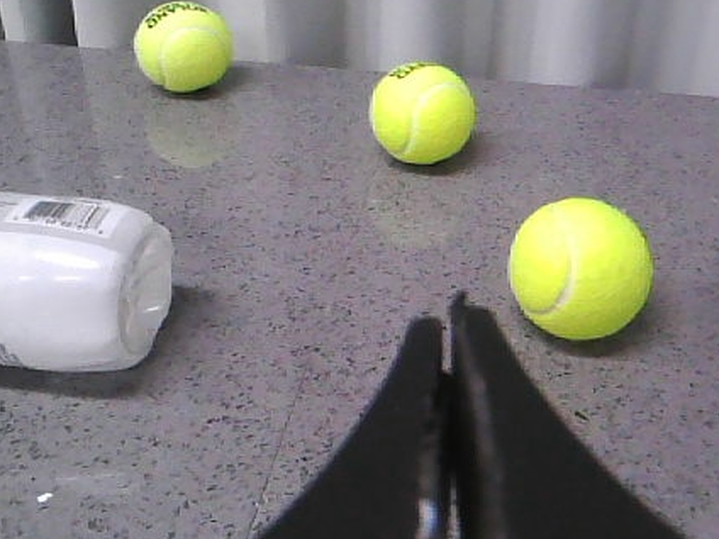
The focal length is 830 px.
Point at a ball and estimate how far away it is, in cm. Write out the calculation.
Location: (579, 270)
Edges: (507, 268), (653, 268)
Apparent size = 653 - 507 = 146 px
Physical size ≈ 6.7 cm
Distance = focal length * physical size / apparent size = 830 * 6.7 / 146 = 38.1 cm
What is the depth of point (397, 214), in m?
0.490
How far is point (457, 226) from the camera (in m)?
0.482
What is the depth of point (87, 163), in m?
0.528
